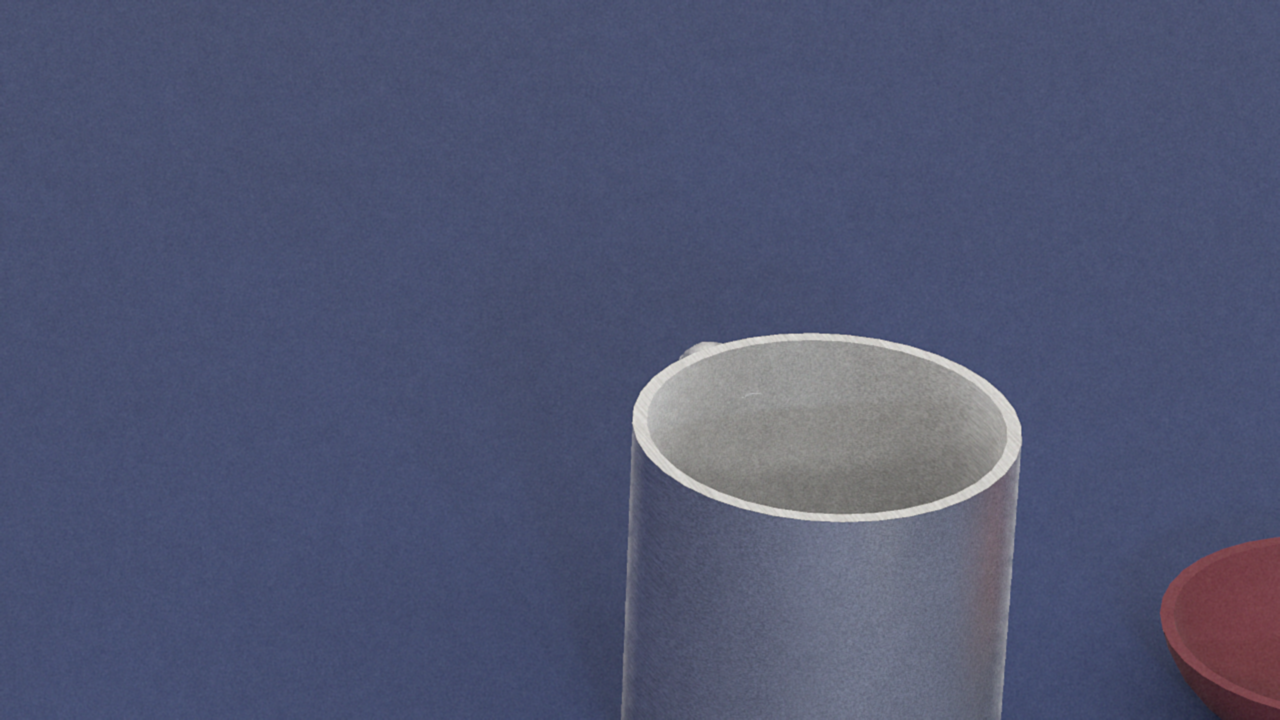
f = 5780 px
### Compared with point x=818, y=364, is point x=1023, y=176 farther from the camera? (Y/N)
Y

### How far does the mug located at x=816, y=580 lie from the point of view of this shot? No need to be exact. Write numbers in words.
One hundred twenty centimetres

### Find the difference in distance from the camera, point x=113, y=96 versus point x=790, y=641. No need to be exact. Write numbers in words.
Thirty-five centimetres

### Please tell me the depth of point x=252, y=605 as seen from the camera. No need to be exact. Write numbers in words.
One hundred thirty-two centimetres

